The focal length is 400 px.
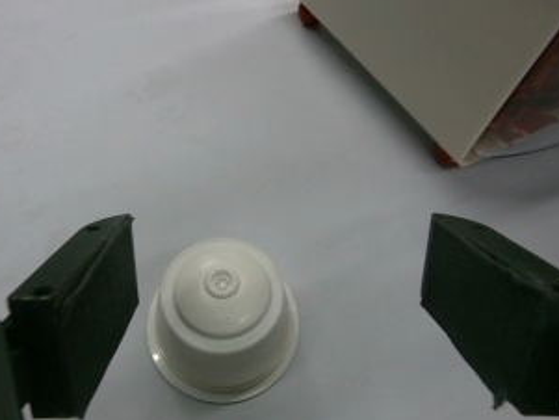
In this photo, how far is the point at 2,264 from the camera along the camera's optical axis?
14.8 centimetres

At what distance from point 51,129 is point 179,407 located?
14.4 cm

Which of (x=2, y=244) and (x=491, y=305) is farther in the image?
(x=2, y=244)

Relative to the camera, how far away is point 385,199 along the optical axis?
181 millimetres

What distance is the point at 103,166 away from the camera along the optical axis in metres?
0.18

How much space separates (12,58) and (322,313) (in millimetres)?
217

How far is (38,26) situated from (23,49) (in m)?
0.02

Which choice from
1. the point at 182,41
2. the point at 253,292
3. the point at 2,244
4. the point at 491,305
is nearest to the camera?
the point at 491,305

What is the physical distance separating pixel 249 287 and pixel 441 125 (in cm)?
10.7

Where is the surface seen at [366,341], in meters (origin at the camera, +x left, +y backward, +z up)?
(-0.031, -0.145, -0.046)

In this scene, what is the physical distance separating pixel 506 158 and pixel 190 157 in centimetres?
15.0

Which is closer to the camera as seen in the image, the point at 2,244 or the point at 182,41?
the point at 2,244

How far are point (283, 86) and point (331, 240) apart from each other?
9.6 cm

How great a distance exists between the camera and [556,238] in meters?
0.18

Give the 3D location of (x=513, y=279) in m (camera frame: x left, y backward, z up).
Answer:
(-0.041, -0.073, -0.012)

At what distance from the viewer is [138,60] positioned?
0.728 ft

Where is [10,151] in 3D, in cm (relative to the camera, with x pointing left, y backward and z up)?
(12.6, -17.8, 2.7)

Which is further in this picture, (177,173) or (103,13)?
(103,13)

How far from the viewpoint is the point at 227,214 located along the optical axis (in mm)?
169

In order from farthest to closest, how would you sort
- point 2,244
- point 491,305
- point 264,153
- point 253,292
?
point 264,153 → point 2,244 → point 253,292 → point 491,305

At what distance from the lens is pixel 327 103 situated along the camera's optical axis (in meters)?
0.21

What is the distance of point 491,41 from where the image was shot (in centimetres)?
13.8

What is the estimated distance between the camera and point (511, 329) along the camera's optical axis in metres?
0.07
